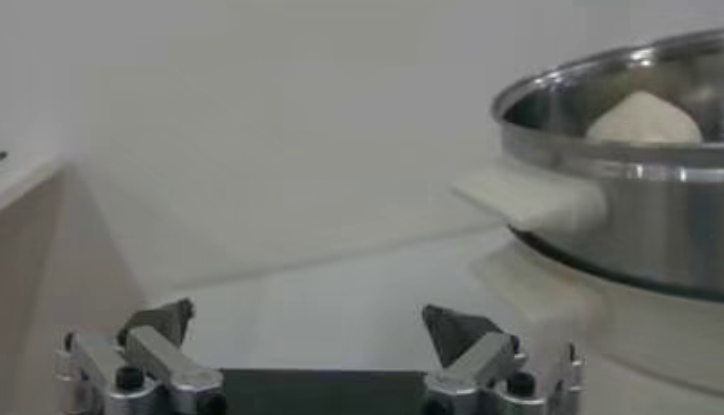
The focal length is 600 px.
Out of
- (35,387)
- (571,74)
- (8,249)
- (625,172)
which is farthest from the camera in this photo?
(35,387)

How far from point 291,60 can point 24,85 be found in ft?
1.07

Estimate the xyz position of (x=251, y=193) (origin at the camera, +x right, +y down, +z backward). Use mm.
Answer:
(-136, -17, -722)

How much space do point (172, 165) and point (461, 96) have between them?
0.35 meters

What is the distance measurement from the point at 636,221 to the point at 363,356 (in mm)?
308

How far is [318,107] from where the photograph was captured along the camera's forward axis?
0.69m

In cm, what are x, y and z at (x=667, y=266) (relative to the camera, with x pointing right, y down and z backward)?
(14.5, 2.7, -30.7)

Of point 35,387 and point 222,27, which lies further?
point 35,387

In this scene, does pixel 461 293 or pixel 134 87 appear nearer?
pixel 461 293

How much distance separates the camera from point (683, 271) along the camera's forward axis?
30.3 centimetres

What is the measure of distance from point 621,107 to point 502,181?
14.9cm

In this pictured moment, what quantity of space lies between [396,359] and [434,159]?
0.27 meters

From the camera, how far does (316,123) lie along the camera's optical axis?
0.70 metres

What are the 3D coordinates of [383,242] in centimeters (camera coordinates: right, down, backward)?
(2.4, 4.2, -74.9)

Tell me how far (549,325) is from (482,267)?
69mm

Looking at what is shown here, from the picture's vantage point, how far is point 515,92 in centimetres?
43.8

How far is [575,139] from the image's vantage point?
316mm

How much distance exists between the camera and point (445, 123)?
27.84 inches

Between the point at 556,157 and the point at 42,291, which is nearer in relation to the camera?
the point at 556,157

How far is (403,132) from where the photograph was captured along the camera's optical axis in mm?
708

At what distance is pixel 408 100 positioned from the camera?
69.6 centimetres

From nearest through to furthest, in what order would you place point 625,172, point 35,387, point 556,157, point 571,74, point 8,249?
point 625,172 → point 556,157 → point 571,74 → point 8,249 → point 35,387

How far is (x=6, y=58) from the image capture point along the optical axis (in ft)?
2.15
